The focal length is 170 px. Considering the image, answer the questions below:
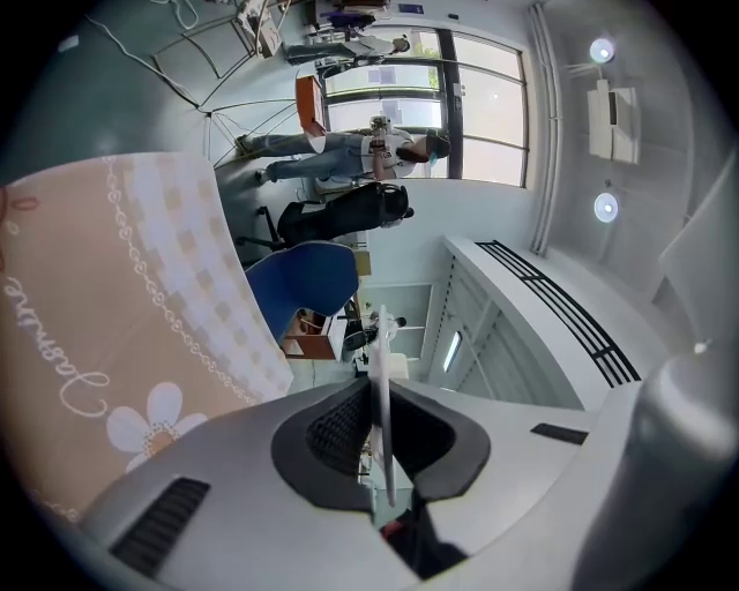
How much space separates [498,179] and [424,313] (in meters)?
3.705

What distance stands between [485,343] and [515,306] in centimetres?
117.7

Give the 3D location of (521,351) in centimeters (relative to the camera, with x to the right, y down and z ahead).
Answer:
(175.4, 67.6, 160.2)

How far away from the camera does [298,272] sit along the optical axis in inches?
34.79

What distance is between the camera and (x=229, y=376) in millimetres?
263

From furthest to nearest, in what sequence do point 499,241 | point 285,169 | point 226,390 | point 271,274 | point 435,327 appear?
point 435,327 → point 499,241 → point 285,169 → point 271,274 → point 226,390

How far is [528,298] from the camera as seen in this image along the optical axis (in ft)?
5.102

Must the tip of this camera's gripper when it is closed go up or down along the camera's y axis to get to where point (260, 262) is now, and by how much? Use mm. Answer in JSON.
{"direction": "up", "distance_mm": 195}

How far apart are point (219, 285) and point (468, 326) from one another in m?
3.466

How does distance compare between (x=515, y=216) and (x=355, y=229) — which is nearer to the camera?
(x=355, y=229)

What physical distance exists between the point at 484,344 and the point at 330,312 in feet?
8.507

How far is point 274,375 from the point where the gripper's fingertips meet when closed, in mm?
436

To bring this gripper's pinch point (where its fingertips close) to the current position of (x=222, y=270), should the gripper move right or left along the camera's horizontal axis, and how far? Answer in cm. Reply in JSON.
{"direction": "left", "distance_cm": 29.1}

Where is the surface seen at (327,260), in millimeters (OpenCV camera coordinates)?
(-223, -172, 870)

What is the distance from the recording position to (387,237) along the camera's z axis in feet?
11.341

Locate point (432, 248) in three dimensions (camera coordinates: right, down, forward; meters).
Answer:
(1.318, -0.965, 3.548)

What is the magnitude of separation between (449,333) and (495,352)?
1.840 m

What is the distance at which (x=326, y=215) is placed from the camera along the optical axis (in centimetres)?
99.9

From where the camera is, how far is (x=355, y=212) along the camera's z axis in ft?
3.105

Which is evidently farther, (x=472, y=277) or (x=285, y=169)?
(x=472, y=277)

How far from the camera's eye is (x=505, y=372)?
6.112 feet

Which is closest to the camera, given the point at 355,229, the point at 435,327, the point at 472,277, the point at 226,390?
the point at 226,390

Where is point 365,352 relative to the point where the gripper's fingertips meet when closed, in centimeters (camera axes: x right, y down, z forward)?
(-18.5, 189.5, 545.0)

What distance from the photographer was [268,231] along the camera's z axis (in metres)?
1.334

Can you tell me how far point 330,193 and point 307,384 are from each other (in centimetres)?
305.6

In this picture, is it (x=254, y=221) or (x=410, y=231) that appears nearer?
(x=254, y=221)

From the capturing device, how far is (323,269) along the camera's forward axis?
35.15 inches
